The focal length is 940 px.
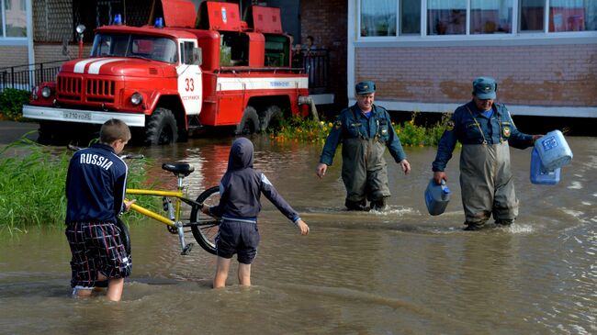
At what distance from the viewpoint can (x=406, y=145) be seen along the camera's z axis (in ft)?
54.2

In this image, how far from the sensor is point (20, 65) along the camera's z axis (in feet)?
85.3

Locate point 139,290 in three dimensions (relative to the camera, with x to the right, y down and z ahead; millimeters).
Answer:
(-1143, 883, 6773)

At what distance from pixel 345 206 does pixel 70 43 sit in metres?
17.7

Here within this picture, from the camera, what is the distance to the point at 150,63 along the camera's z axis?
1656 centimetres

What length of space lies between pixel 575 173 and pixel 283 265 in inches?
259

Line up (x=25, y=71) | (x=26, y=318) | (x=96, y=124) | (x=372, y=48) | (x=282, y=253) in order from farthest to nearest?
(x=25, y=71) → (x=372, y=48) → (x=96, y=124) → (x=282, y=253) → (x=26, y=318)

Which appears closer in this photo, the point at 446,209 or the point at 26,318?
the point at 26,318

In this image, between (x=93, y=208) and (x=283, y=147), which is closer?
(x=93, y=208)

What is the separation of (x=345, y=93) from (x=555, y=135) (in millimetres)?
13742

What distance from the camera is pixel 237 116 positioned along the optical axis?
18.2m

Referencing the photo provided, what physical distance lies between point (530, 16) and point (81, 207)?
13391mm

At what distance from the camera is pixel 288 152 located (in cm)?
1582

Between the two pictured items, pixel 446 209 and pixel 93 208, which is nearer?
pixel 93 208

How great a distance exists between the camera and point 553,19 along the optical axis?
17.5 metres

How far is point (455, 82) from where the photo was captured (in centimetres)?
1877

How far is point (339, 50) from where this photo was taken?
22.5 meters

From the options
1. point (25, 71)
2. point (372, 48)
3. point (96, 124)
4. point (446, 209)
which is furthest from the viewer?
point (25, 71)

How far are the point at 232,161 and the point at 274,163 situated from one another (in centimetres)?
765

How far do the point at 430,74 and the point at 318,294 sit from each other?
12918 mm

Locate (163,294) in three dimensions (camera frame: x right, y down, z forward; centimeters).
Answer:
(-95, 89, 664)

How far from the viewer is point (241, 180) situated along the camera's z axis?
6.57 m

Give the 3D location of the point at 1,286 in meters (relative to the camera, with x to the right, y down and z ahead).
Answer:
(-2.16, 0.87, 6.87)
